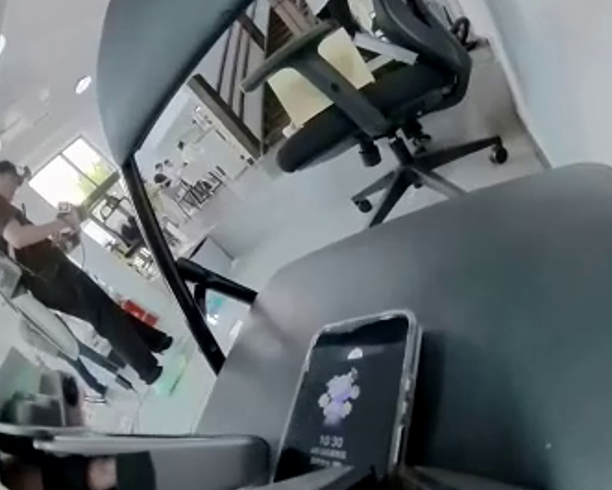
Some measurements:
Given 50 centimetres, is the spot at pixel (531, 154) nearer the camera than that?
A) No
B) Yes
A) No
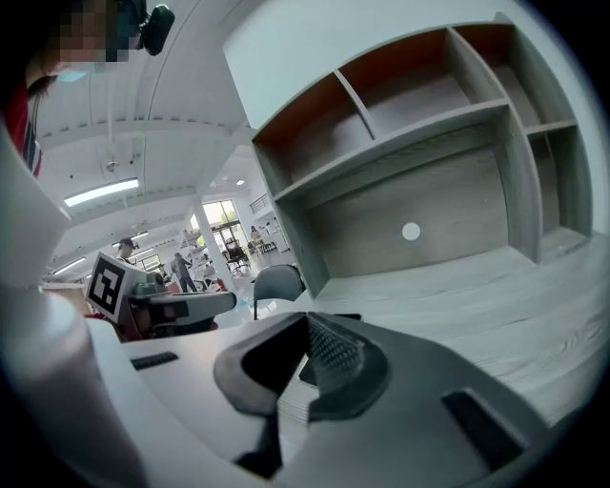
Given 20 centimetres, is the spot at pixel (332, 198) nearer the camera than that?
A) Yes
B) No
B) No
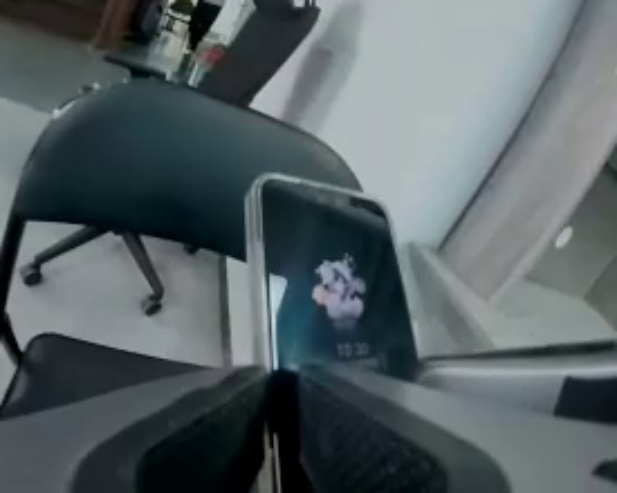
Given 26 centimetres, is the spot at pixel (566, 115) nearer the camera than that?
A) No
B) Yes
A) No
